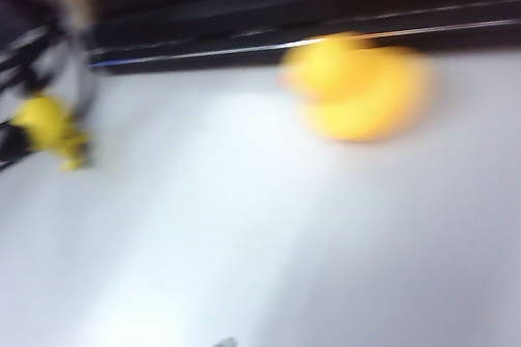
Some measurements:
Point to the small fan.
This photo doesn't show any small fan.

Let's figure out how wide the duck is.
The duck is approximately 2.7 inches in width.

